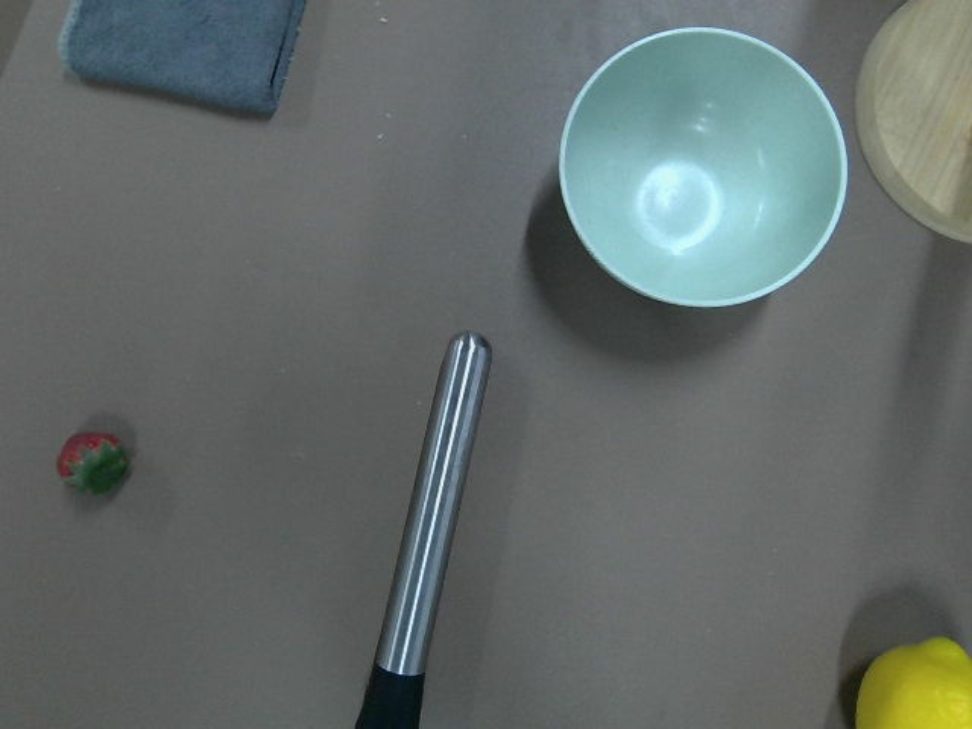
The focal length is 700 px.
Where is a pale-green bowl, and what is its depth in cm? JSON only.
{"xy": [703, 152], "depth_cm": 37.1}
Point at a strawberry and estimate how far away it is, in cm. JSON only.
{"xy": [93, 462], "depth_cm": 35.0}
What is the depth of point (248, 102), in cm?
38.2
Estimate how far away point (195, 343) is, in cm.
38.1
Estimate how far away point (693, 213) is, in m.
0.372
